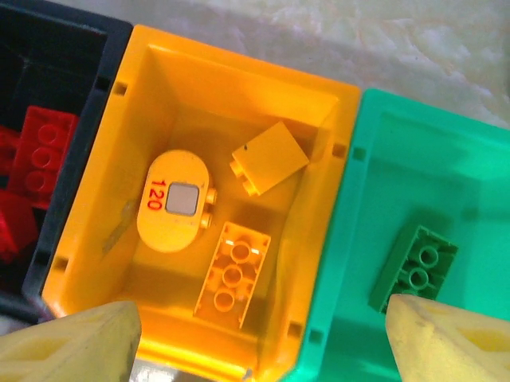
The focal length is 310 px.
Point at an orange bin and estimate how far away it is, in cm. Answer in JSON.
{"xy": [199, 99], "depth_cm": 20.6}
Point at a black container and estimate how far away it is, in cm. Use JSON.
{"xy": [60, 52], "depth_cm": 19.2}
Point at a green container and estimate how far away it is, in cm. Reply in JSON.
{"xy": [427, 166], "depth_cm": 21.8}
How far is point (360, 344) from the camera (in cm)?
21.9
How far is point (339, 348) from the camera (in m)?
0.22
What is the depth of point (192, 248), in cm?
22.1
